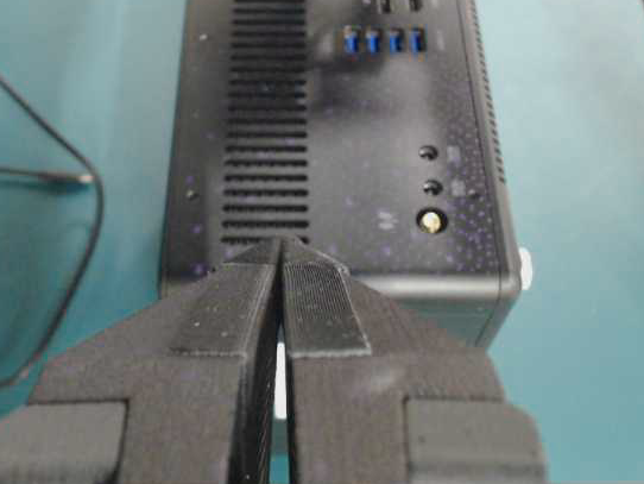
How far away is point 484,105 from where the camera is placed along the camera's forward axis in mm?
304

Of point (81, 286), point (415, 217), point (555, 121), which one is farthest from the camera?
point (555, 121)

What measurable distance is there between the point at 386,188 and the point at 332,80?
0.056 metres

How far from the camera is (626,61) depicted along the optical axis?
0.625m

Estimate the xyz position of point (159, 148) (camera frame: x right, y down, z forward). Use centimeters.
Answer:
(-11.5, -6.7, 53.3)

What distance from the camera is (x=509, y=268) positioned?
0.270m

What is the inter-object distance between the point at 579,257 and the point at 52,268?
0.354 meters

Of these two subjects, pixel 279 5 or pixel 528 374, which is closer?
pixel 279 5

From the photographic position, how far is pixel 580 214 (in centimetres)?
54.6

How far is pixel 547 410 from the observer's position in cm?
47.1

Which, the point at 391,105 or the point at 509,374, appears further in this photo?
the point at 509,374

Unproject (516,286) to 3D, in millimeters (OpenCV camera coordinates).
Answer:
(69, 16, 271)

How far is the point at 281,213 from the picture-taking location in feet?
0.896

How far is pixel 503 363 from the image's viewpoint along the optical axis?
0.485 metres

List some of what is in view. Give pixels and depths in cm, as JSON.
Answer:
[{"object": "vent grille", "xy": [267, 90], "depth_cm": 30.1}]

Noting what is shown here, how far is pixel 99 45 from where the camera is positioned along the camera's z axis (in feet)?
1.892

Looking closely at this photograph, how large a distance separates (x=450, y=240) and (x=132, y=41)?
397 millimetres

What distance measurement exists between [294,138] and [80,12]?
381 mm
